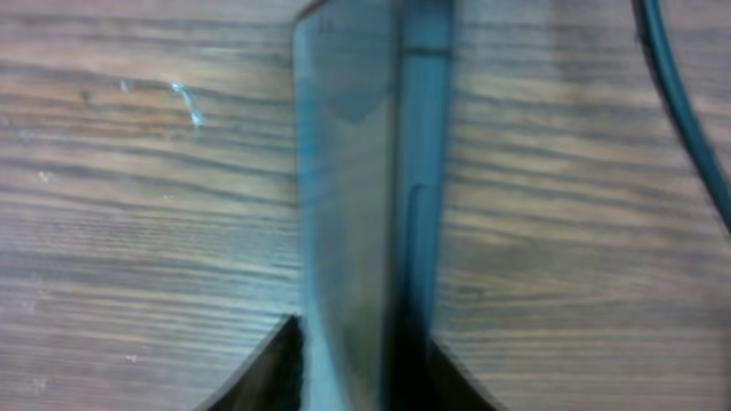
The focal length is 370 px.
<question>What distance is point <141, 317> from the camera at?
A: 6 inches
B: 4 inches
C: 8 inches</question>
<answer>A</answer>
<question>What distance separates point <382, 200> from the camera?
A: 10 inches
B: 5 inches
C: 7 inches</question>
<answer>B</answer>
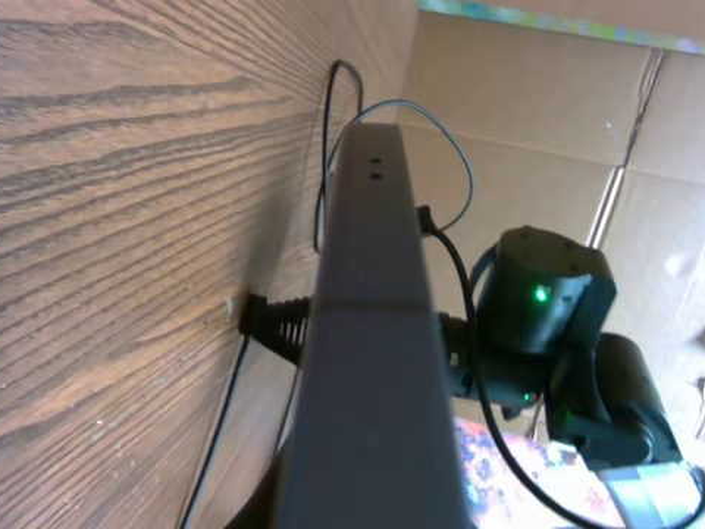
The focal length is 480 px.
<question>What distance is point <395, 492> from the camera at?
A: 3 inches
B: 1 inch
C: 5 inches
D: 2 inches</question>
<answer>D</answer>
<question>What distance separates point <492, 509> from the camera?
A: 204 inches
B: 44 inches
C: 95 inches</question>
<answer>B</answer>
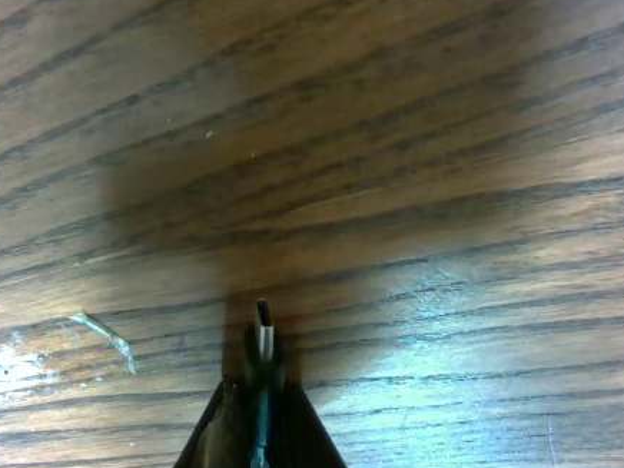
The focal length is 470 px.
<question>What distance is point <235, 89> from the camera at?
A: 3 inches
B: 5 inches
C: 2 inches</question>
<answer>A</answer>
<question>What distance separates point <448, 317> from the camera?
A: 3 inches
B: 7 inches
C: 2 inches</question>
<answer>A</answer>
